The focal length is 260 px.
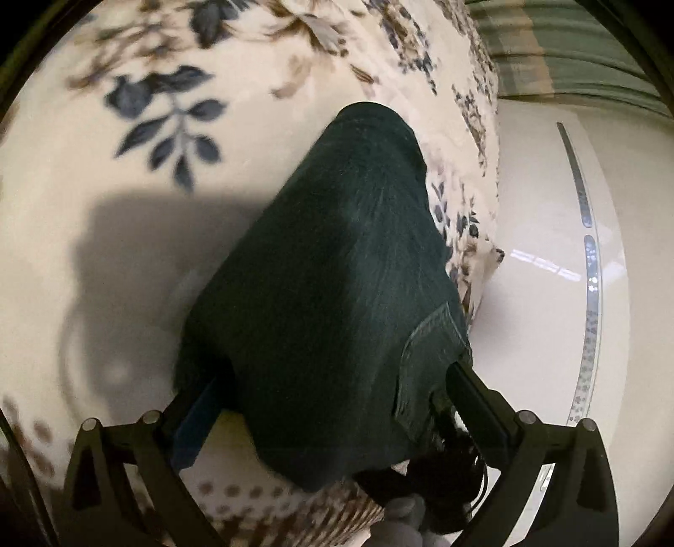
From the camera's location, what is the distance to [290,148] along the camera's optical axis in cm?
13.0

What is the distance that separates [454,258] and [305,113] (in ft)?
0.99

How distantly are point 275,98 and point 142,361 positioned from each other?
0.15 meters

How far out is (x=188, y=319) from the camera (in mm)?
99

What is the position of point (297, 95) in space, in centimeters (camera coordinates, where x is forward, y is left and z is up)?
(12.5, 2.6, 11.6)

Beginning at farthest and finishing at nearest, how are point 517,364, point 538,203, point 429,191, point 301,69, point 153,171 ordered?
point 538,203
point 517,364
point 429,191
point 301,69
point 153,171

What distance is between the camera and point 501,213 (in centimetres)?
64.6

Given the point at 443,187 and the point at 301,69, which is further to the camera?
the point at 443,187

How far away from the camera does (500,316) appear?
51.6 cm

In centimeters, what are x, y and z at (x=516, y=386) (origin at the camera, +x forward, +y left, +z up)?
(42.5, -38.2, -22.3)

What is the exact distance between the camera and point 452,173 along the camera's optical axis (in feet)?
1.09

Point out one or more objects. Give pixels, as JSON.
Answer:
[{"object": "green pleated curtain", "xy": [560, 46]}, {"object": "bed cover", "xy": [105, 236]}, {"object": "dark green pants", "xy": [333, 269]}]

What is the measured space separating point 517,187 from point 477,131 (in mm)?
334

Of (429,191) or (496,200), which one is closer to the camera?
(429,191)

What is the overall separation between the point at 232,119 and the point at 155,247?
73mm

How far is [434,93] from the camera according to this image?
0.926ft

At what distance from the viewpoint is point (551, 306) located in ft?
1.51

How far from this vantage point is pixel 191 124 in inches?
3.42
